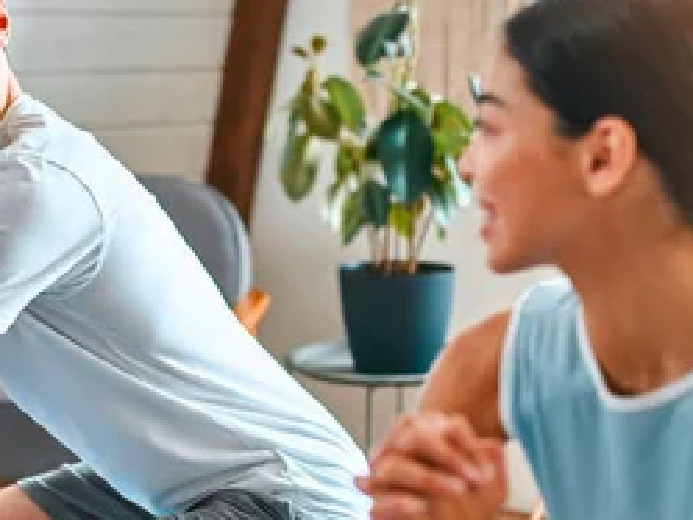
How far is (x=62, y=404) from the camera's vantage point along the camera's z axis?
6.58 ft

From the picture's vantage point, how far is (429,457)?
48.4 inches

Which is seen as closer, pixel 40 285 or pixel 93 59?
pixel 40 285

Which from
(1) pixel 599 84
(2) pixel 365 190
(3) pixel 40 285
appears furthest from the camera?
(2) pixel 365 190

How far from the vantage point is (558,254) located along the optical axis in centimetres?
132

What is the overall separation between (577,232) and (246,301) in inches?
102

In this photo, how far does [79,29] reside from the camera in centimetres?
411

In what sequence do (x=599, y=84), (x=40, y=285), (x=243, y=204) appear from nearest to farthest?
1. (x=599, y=84)
2. (x=40, y=285)
3. (x=243, y=204)

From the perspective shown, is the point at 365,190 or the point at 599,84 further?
the point at 365,190

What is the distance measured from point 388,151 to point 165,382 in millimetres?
1731

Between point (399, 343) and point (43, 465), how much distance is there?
813 mm

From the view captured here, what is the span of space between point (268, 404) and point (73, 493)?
31cm

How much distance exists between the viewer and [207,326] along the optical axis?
2.01 m

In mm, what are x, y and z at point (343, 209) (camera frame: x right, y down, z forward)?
(-6, -109, 3821)

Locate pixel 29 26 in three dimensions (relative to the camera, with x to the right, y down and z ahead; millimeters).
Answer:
(-724, -532, 4007)

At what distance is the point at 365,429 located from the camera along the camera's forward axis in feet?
13.9

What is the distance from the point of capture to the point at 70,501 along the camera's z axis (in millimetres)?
2132

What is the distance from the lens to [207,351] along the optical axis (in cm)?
199

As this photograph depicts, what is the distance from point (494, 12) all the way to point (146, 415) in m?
2.24

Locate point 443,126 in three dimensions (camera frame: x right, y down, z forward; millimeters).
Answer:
(204, -279, 3660)

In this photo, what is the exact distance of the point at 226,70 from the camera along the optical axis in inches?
178

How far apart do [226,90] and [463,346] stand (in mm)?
3132
